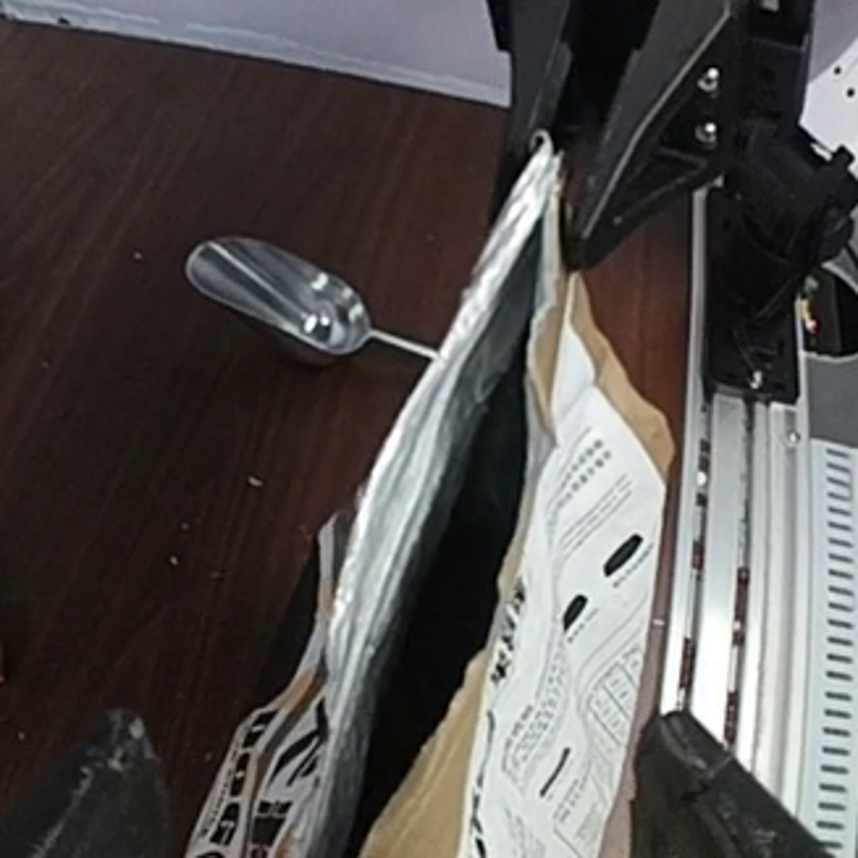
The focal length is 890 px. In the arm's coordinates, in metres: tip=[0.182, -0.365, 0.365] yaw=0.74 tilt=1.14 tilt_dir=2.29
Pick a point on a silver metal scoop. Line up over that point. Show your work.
Silver metal scoop: pixel (300, 303)
Spot straight below the gripper: (384, 817)
Gap right in the picture ≈ -0.045 m
Gap up in the picture ≈ 0.327 m
Picture right, in the arm's axes = (cos(yaw), sin(yaw)) = (cos(0.74), sin(0.74)) = (0.738, 0.674)
Picture up, in the arm's axes = (-sin(yaw), cos(yaw)) = (-0.674, 0.738)
Move = gap right × picture right + gap up × picture up = -0.045 × (0.738, 0.674) + 0.327 × (-0.674, 0.738) = (-0.254, 0.211) m
Goal = tip + move = (0.182, -0.365) + (-0.254, 0.211) = (-0.072, -0.154) m
Distance to move = √((-0.254)² + 0.211²) = 0.330 m
Already lined up (within 0.02 m)? 0.330 ≥ 0.02, so no
